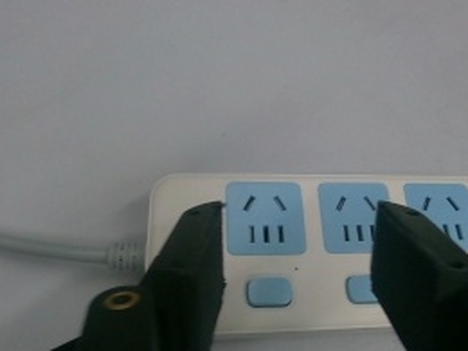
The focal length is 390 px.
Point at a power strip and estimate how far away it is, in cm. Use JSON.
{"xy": [297, 233], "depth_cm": 17.2}
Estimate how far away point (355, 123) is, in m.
0.24
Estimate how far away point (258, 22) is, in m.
0.26
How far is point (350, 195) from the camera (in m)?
0.18
